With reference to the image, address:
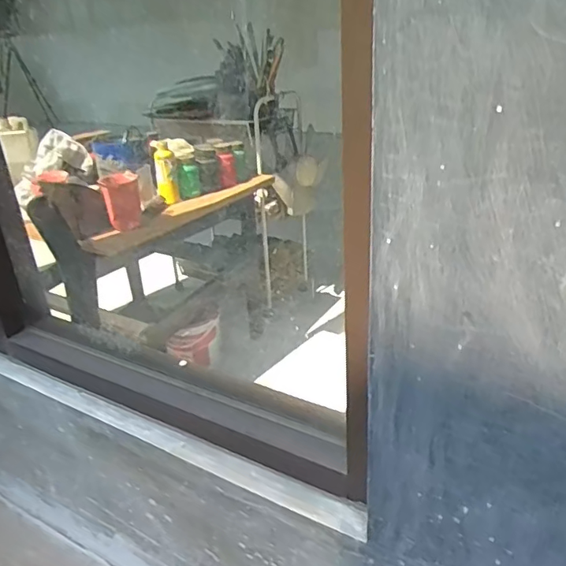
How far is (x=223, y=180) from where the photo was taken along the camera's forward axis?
1549mm

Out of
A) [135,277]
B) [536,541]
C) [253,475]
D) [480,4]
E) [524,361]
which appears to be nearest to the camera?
[480,4]

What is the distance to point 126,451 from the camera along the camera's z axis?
831mm

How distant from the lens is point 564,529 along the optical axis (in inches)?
17.66

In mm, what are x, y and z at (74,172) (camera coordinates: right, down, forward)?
(-555, -295, 1398)

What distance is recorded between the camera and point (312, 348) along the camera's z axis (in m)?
1.550

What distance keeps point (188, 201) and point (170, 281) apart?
0.862m

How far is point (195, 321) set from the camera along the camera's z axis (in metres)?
1.587

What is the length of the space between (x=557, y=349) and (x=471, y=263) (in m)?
0.088

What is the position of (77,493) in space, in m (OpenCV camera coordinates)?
(-0.394, 0.404, 1.007)

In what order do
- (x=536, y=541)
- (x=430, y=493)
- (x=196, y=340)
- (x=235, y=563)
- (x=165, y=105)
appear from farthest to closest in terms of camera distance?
(x=165, y=105) → (x=196, y=340) → (x=235, y=563) → (x=430, y=493) → (x=536, y=541)

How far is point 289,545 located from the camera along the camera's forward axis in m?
0.691

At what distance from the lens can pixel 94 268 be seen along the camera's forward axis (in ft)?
4.129

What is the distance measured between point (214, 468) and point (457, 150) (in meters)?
0.524

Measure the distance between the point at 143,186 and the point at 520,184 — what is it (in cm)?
106.6

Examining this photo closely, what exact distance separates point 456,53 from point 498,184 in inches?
3.59

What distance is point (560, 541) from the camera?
0.455 metres

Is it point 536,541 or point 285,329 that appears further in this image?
point 285,329

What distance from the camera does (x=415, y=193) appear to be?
39.6 centimetres

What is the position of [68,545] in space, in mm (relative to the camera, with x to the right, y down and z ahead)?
(-469, 576, 1151)

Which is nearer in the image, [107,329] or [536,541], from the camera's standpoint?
[536,541]

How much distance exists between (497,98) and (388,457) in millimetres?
345

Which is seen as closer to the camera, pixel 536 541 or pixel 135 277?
pixel 536 541
